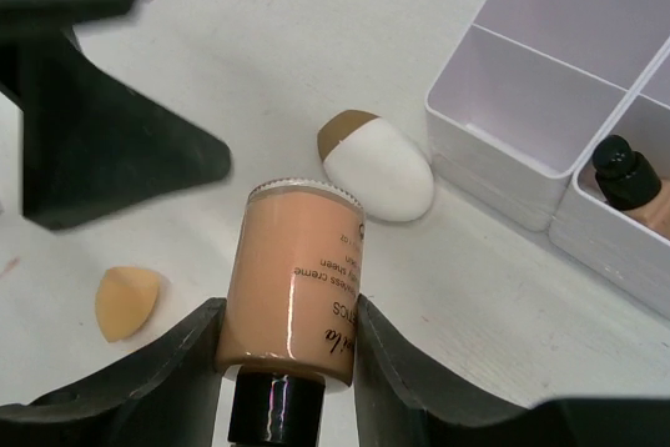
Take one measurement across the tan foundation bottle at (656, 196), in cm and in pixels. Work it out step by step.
Physical size: about 2.5 cm
Edges: (640, 221), (668, 180)
Apparent size = sqrt((668 - 640)^2 + (221 - 180)^2) = 50 px
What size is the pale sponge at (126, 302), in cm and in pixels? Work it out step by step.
Physical size: about 5.1 cm
Edges: (120, 339), (132, 268)
Apparent size = sqrt((132 - 120)^2 + (339 - 268)^2) = 72 px
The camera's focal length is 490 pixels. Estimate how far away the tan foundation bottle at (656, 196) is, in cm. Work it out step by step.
Distance = focal length * physical size / apparent size = 490 * 2.5 / 50 = 24.5 cm
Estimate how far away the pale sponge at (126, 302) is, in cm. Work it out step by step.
Distance = focal length * physical size / apparent size = 490 * 5.1 / 72 = 34.7 cm
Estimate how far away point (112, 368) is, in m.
0.092
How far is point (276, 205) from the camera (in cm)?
13.1
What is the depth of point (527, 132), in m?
0.313
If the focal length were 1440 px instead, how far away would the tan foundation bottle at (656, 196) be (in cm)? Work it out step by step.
Distance = focal length * physical size / apparent size = 1440 * 2.5 / 50 = 72.0 cm
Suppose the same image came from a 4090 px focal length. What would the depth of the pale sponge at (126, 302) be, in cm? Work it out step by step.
Distance = focal length * physical size / apparent size = 4090 * 5.1 / 72 = 289.7 cm
